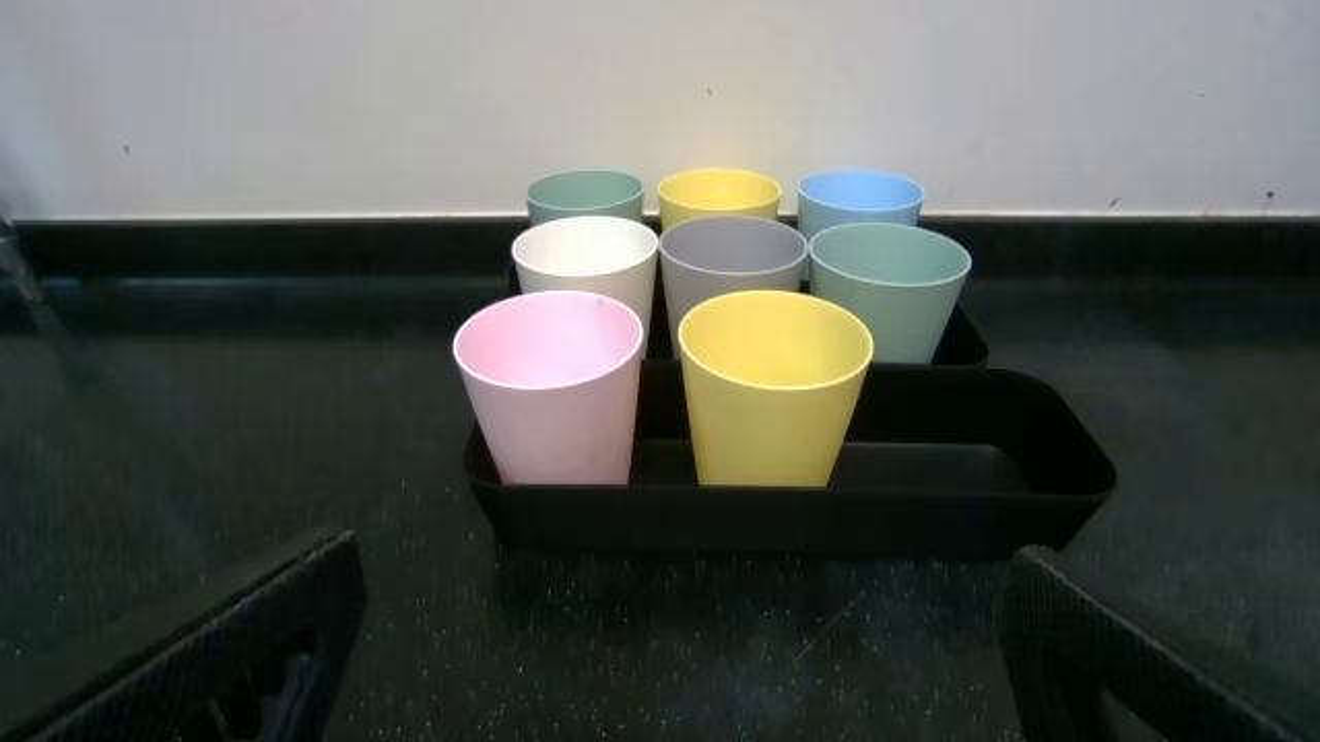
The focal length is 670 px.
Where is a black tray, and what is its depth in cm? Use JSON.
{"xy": [974, 470], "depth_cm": 32.8}
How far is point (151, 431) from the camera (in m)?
0.38
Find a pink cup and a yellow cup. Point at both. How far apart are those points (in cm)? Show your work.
Pink cup: pixel (547, 347), depth ≈ 30.2 cm
Yellow cup: pixel (776, 343), depth ≈ 30.2 cm
Offset in the image plane ≈ 10.3 cm
Depth offset = 30.2 − 30.2 = 0.0 cm
Distance = √(offset in the image plane² + depth offset²) = √(10.3² + 0.0²) = 10.3 cm
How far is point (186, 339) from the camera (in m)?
0.47
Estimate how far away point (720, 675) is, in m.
0.24
